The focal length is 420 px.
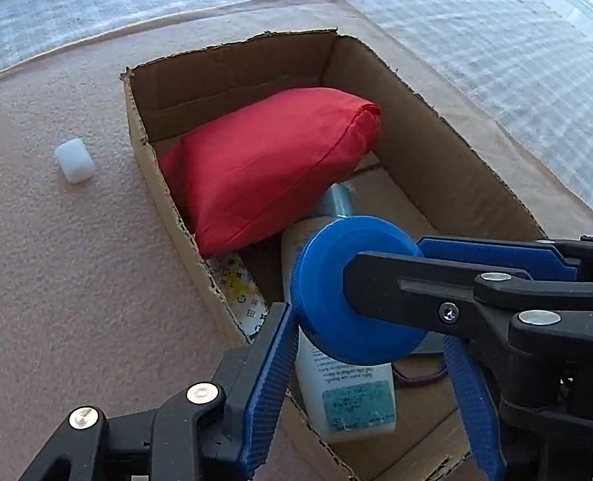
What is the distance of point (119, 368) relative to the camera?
0.189 meters

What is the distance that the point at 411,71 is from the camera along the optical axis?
0.382 meters

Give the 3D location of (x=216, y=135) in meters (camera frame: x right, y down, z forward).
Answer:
(-0.043, -0.054, 0.210)

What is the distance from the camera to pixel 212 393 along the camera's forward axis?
79 mm

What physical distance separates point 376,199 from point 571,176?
241mm

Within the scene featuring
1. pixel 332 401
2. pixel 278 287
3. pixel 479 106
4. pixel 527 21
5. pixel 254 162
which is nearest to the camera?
pixel 332 401

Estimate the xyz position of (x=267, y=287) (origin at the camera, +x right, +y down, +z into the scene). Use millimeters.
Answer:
(-16, 25, 221)

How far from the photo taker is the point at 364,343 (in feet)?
0.371

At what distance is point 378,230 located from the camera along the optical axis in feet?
0.393

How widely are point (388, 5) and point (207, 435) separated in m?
0.544

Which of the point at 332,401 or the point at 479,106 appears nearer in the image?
the point at 332,401

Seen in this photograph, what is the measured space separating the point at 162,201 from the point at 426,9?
493mm

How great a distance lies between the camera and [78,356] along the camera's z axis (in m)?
0.187

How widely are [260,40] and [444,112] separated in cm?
19.4

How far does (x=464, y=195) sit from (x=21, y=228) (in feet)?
0.907

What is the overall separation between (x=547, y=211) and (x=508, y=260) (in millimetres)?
250

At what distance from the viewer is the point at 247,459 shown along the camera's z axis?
6.7 centimetres

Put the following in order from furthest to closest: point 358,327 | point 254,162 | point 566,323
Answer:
1. point 254,162
2. point 358,327
3. point 566,323

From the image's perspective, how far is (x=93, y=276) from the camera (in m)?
0.211

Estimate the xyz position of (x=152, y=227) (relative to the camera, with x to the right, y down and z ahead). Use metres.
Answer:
(-0.086, -0.006, 0.235)

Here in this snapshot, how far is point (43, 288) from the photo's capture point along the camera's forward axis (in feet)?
0.656

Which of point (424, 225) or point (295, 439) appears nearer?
point (295, 439)

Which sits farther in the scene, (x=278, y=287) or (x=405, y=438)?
(x=278, y=287)
